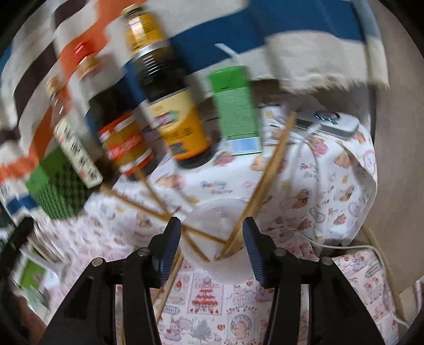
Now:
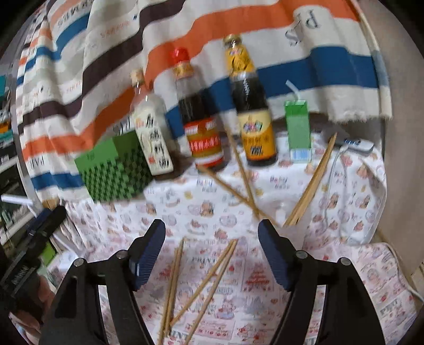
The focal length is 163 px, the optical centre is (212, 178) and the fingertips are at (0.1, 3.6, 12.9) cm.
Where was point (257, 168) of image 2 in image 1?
[185, 171]
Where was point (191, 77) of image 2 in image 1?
[97, 72]
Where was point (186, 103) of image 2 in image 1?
[95, 105]
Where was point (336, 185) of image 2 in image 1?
[304, 179]
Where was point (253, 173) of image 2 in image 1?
[179, 178]
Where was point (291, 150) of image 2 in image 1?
[230, 140]
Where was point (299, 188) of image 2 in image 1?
[246, 191]
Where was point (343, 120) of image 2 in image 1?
[307, 86]
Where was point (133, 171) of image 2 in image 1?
[67, 190]
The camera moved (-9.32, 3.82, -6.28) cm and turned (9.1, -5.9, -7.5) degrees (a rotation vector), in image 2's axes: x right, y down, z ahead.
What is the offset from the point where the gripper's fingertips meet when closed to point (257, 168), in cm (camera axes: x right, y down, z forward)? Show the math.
Match in image 1: (185, 171)
Lens distortion: small
Without the rotation = (185, 171) rotated by (-9.1, 5.9, 7.5) degrees = (201, 194)
Disparity in x = 201 - 257 = -56 px
Pixels from centre = 201 - 212 = -11 px
Depth = (focal length * move right - pixels from centre * move ahead) / disparity = (163 * (-9.32) - (-11) * (-6.28)) / (-56) = (-1519.16 - 69.08) / (-56) = -1588.24 / (-56) = 28.4 cm
Right of the camera: about 8.1 cm
Down from the camera: about -1.8 cm
From the fingertips = (right, down, depth) - fingertips = (8.1, -1.8, 28.4) - (0.1, 3.6, 12.9) = (8.0, -5.4, 15.5) cm
Would the fingertips close on that exact spot? no
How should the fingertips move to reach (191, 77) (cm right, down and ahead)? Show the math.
Match in image 1: (97, 72)
Lens distortion: too large to triangulate
Depth: about 25.4 cm
Right of the camera: about -3.9 cm
Down from the camera: about -18.4 cm
From the fingertips = (right, down, depth) - fingertips = (-3.9, -18.4, 25.4) - (0.1, 3.6, 12.9) = (-4.0, -22.0, 12.5) cm
Would the fingertips close on that exact spot? no
